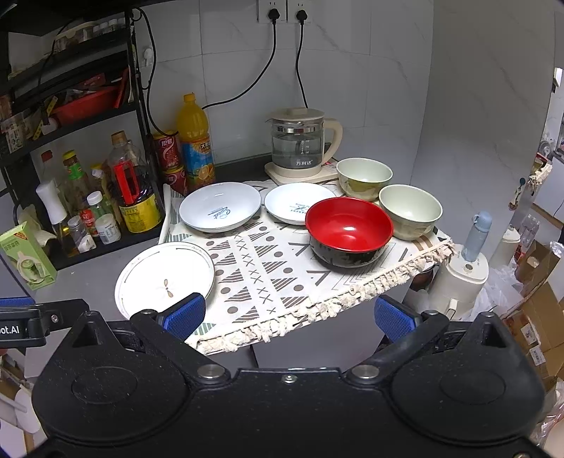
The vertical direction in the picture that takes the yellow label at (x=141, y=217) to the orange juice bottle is up.
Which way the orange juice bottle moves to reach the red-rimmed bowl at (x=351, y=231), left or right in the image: right.
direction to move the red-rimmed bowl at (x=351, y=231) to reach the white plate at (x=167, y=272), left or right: left
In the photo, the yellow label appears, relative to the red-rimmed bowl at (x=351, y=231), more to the left.
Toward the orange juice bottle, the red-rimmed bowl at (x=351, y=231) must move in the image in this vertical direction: up.
